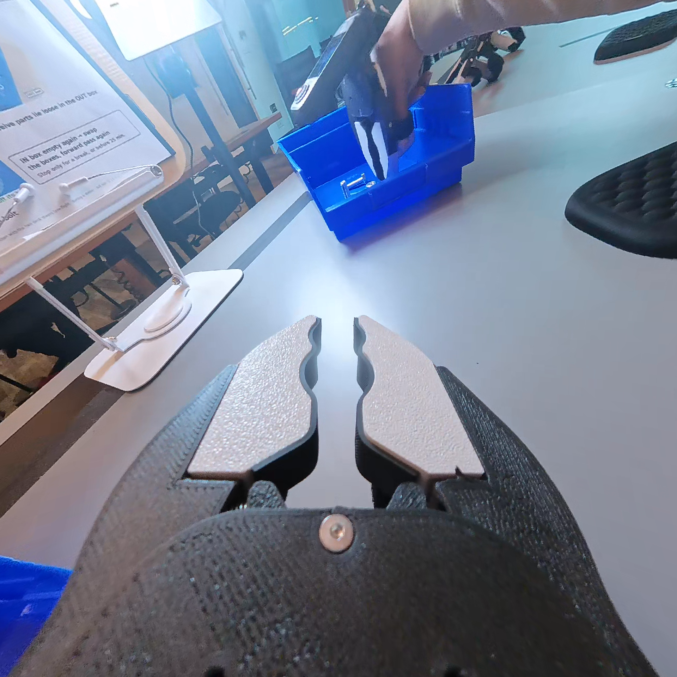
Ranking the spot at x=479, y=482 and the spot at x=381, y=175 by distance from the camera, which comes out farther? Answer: My answer is the spot at x=381, y=175.
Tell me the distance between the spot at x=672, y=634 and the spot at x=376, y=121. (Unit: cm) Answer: I'd say 47.3 cm.
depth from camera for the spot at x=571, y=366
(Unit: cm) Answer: I'd estimate 18.0 cm.
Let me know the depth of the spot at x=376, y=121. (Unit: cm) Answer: I'd estimate 36.5 cm.
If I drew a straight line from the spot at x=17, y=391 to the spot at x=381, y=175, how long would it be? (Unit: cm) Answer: Roughly 315.8 cm in a straight line.
